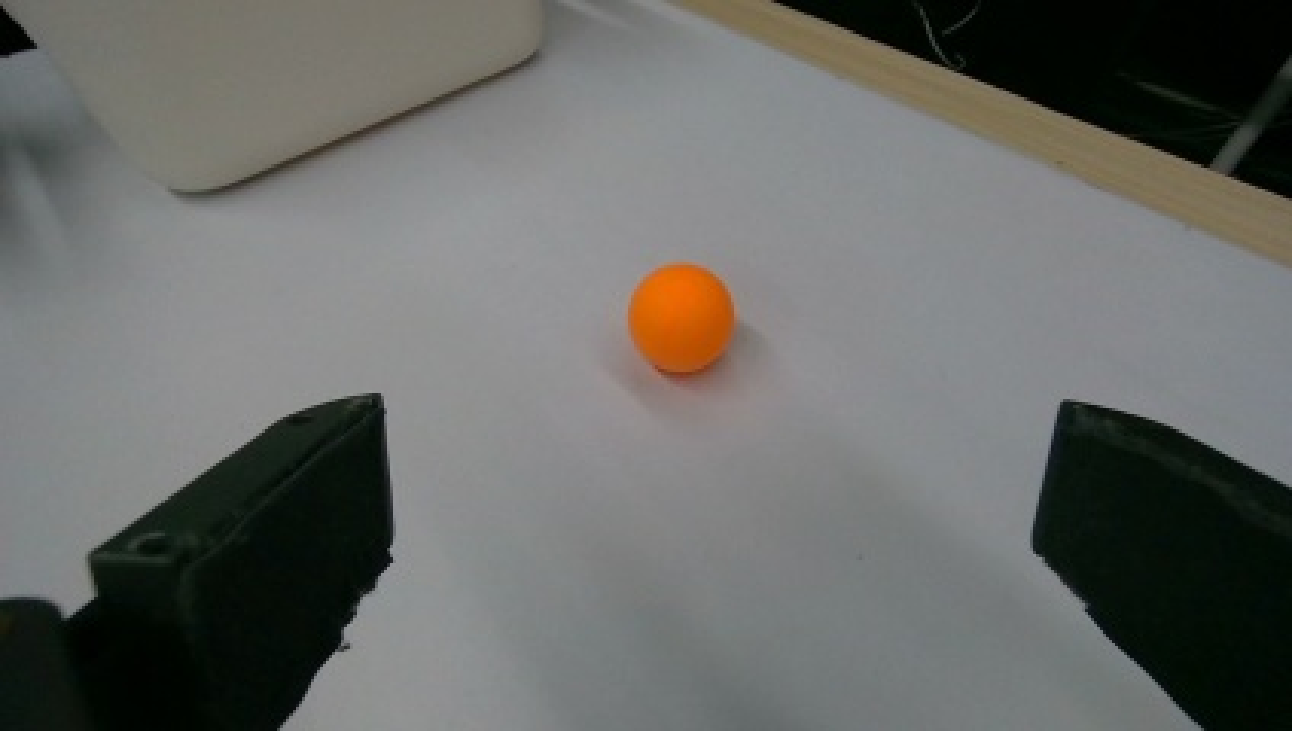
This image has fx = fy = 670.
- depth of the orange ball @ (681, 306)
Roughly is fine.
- approximately 9 in
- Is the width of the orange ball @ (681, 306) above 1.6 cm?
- yes
